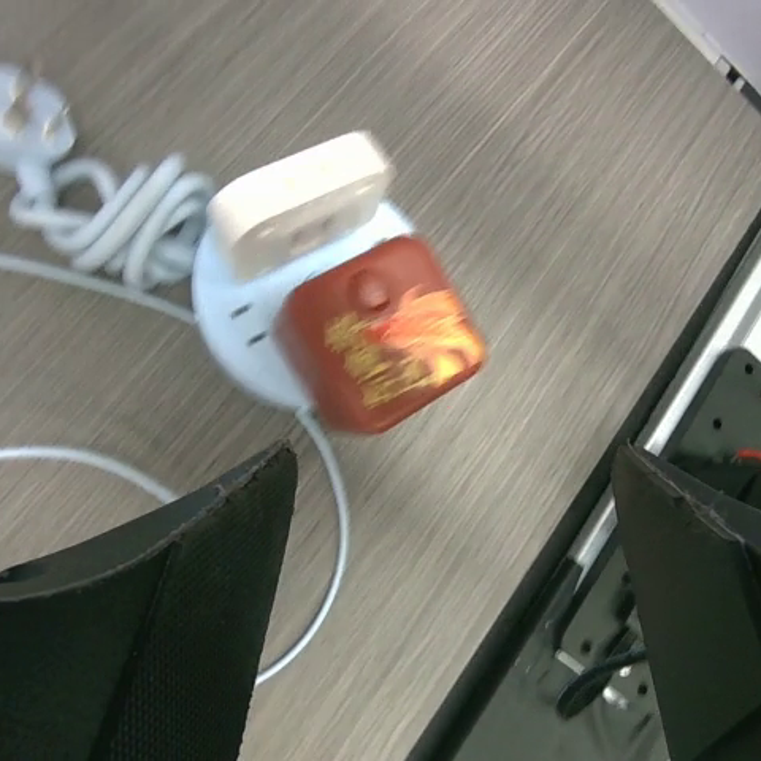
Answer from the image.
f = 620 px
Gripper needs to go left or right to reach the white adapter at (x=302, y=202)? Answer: Left
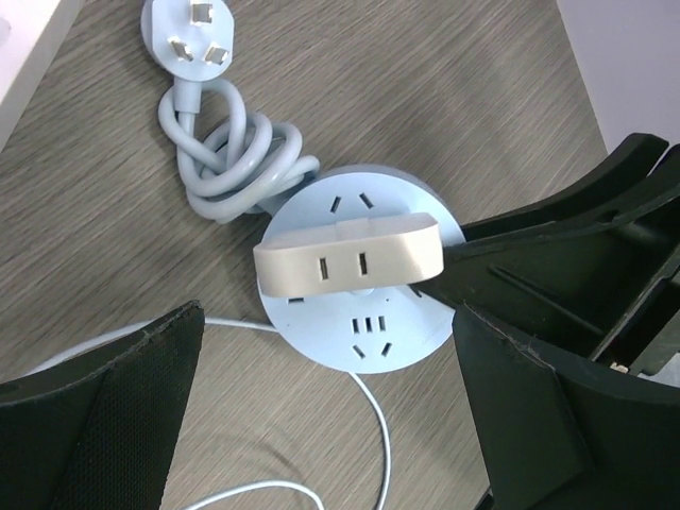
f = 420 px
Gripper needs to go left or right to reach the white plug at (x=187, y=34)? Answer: Left
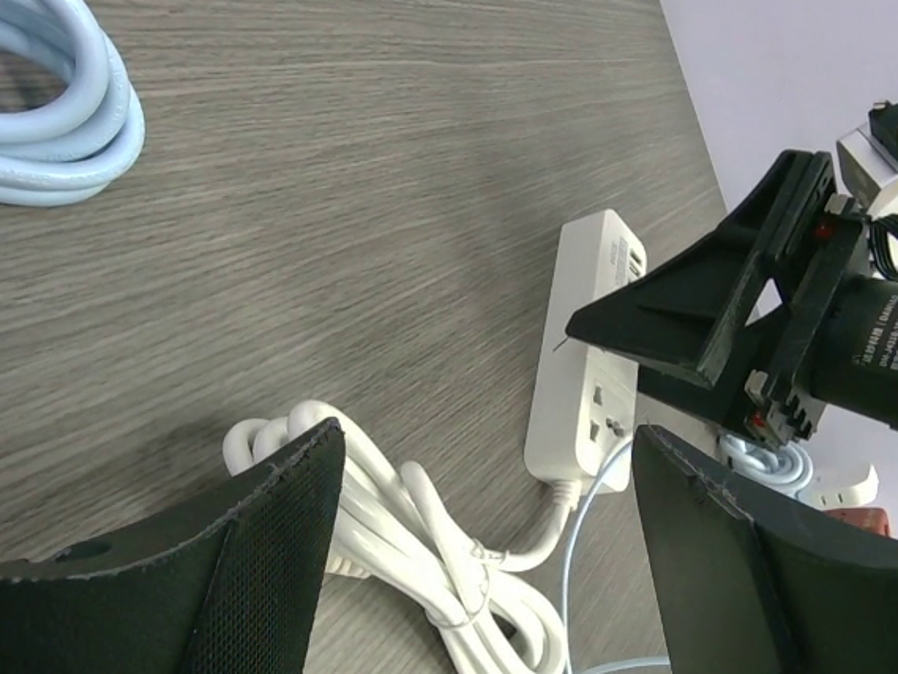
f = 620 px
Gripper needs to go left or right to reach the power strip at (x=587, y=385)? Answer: Right
